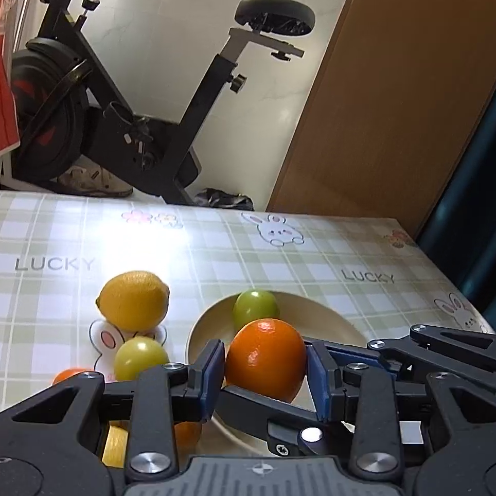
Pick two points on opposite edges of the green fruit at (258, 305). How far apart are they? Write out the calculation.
True size ≈ 4.3 cm
Opposite edges: (232, 313), (276, 300)
Size in pixels = sqrt((276 - 232)^2 + (313 - 300)^2) = 46 px
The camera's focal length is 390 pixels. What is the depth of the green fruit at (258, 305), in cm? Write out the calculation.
Depth = focal length * true size / size in pixels = 390 * 4.3 / 46 = 36.5 cm
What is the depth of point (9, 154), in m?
1.032
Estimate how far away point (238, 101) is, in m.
1.216
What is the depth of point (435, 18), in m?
0.512
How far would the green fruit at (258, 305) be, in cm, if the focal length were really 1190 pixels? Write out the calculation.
Depth = focal length * true size / size in pixels = 1190 * 4.3 / 46 = 111.2 cm
